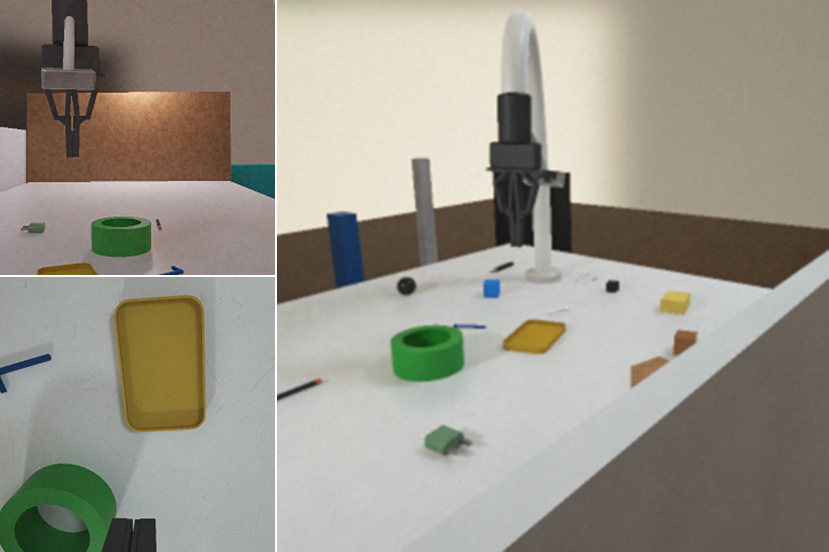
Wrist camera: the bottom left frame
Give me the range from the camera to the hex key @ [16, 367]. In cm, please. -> 27.3cm
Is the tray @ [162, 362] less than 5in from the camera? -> nope
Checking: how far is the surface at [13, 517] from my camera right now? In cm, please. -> 27.6cm
